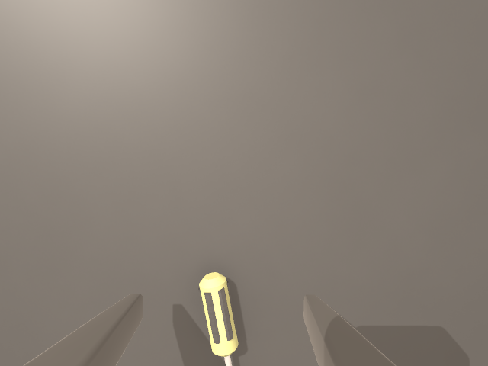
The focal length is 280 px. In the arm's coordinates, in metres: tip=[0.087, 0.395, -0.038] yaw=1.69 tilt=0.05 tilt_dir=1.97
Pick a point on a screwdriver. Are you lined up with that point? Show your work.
Screwdriver: pixel (219, 315)
Going straight down, the gripper lands at: (223, 293)
Gap right in the picture: about -0.002 m
Gap up in the picture: about -0.011 m
Picture right, in the arm's axes = (cos(yaw), sin(yaw)) = (cos(1.69), sin(1.69)) = (-0.119, 0.993)
Picture up, in the arm's axes = (-sin(yaw), cos(yaw)) = (-0.993, -0.119)
Move = gap right * picture right + gap up * picture up = -0.002 * (-0.119, 0.993) + (-0.011) * (-0.993, -0.119) = (0.011, -0.001) m
Target = tip + move = (0.087, 0.395) + (0.011, -0.001) = (0.098, 0.394) m
Distance to move = sqrt(0.011^2 + (-0.001)^2) = 0.011 m
Lined up (within 0.02 m)? 0.011 < 0.02, so yes
